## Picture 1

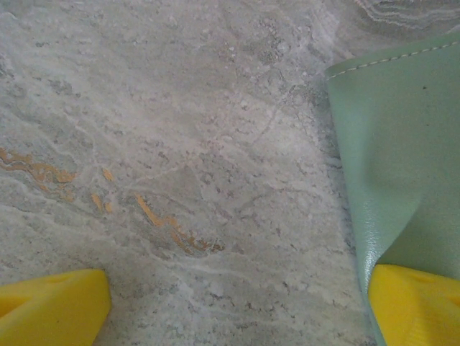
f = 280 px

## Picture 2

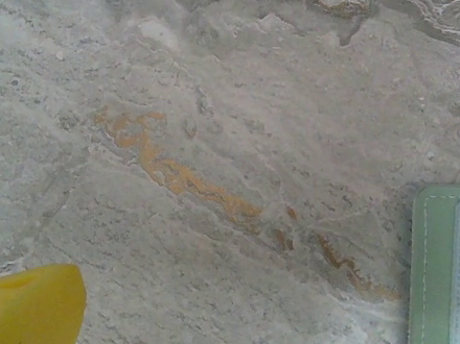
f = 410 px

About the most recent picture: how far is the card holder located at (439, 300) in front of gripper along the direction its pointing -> 3.0 cm
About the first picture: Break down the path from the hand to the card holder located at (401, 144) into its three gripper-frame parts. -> right 4.8 cm; up 4.4 cm; forward 1.0 cm
